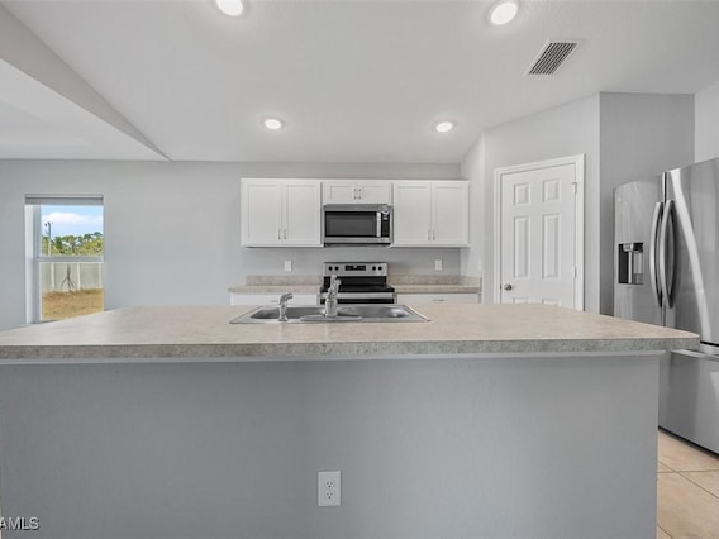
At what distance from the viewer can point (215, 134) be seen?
141 inches

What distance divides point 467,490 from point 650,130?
3235 millimetres

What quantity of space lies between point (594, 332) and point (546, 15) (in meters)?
1.99

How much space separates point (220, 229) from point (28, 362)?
10.7 ft

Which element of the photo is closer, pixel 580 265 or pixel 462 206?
pixel 580 265

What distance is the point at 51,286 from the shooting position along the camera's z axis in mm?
4344

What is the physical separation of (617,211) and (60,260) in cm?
575

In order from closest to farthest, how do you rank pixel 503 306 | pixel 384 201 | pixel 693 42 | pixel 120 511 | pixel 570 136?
pixel 120 511 < pixel 503 306 < pixel 693 42 < pixel 570 136 < pixel 384 201

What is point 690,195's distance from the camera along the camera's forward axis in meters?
2.31

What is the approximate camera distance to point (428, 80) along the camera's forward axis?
278cm

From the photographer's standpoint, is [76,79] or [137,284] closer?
[76,79]

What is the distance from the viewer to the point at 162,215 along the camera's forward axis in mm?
4284

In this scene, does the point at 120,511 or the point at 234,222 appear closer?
the point at 120,511

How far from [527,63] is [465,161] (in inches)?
64.5

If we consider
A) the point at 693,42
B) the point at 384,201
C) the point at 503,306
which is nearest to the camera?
the point at 503,306

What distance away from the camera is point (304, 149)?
3.98 meters

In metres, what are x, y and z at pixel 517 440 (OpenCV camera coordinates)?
(0.57, 0.62, 1.33)

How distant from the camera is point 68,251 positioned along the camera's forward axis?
171 inches

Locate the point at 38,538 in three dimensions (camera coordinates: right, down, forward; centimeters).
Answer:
(-109, 92, 124)

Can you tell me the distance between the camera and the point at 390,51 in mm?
2451

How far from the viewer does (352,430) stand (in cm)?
130

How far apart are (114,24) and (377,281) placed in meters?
3.08

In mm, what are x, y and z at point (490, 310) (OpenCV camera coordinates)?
(635, 200, 1779)
